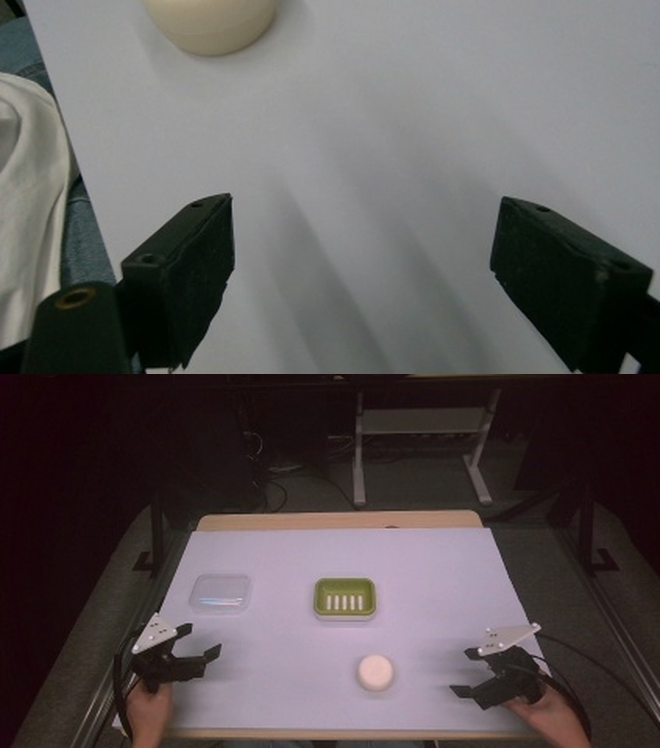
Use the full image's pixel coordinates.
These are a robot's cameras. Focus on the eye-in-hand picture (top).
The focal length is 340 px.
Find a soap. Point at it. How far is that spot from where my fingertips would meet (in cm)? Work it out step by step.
Where the fingertips would meet: at (356, 206), depth ≈ 11.2 cm
Soap: at (211, 23), depth ≈ 15.2 cm
Forward = object depth - fingertip depth = 15.2 - 11.2 = 4.0 cm
Right of the fingertips ≈ -6.2 cm
Down from the fingertips ≈ -8.0 cm
Distance = sqrt(forward^2 + right^2 + down^2) = sqrt(4.0^2 + (-6.2)^2 + (-8.0)^2) = 10.9 cm
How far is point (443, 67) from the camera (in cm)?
15.8
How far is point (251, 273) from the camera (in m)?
0.133
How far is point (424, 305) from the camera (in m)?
0.124
